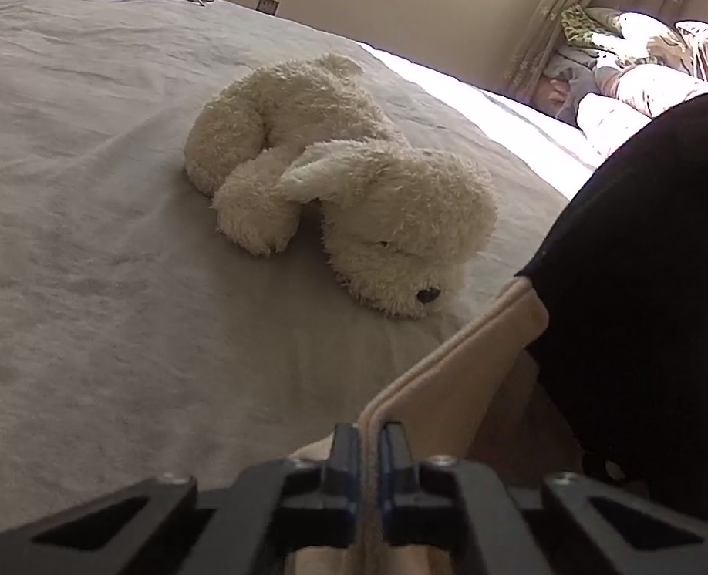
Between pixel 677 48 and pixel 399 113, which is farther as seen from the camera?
pixel 677 48

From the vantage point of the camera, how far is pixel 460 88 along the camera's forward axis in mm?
1271

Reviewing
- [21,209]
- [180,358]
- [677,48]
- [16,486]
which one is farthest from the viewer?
[677,48]

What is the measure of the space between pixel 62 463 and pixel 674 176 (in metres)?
0.266

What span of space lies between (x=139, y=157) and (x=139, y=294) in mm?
189

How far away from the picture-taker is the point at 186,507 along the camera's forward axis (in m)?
0.084

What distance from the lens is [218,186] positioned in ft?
1.462

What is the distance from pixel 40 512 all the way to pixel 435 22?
237.1cm

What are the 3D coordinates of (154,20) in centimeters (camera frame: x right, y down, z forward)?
(-35.6, -47.7, 90.8)

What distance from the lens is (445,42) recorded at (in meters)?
2.232

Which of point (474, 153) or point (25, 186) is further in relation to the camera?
point (474, 153)

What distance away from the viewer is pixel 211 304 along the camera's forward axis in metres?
0.346

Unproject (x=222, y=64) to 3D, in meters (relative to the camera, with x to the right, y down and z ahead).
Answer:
(-0.196, -0.331, 0.797)

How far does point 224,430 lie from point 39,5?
2.976 feet

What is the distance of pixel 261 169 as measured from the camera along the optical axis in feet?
1.380

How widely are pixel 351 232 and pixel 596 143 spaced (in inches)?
41.12

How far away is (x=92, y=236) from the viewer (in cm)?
35.9

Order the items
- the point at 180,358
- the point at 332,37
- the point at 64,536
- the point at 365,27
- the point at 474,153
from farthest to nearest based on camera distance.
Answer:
the point at 365,27, the point at 332,37, the point at 474,153, the point at 180,358, the point at 64,536

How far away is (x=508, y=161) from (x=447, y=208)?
549 mm

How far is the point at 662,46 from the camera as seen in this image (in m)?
1.506

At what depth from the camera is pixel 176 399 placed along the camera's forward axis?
0.911 feet

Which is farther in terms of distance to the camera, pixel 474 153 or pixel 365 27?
pixel 365 27

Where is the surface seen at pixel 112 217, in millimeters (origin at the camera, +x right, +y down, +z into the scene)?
(-171, -50, 384)
